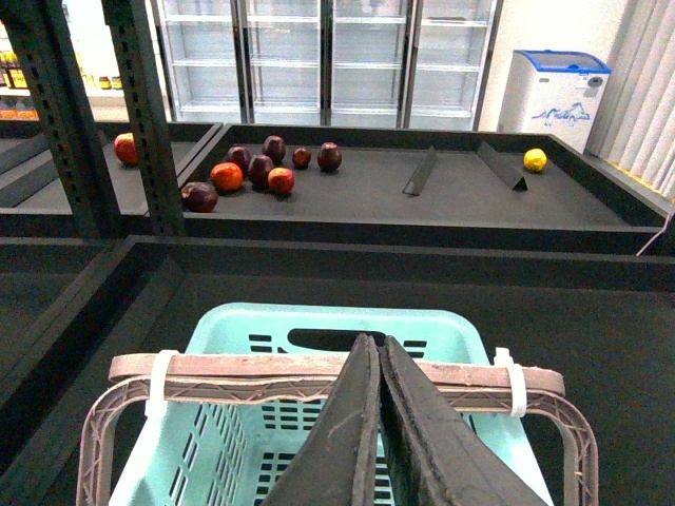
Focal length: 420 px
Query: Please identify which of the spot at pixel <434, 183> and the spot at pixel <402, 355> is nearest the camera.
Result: the spot at pixel <402, 355>
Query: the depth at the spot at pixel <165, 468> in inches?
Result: 12.6 in
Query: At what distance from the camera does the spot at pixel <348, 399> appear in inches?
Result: 3.0 in
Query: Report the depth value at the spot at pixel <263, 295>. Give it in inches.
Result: 31.4 in
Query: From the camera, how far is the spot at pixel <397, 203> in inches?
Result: 46.6 in
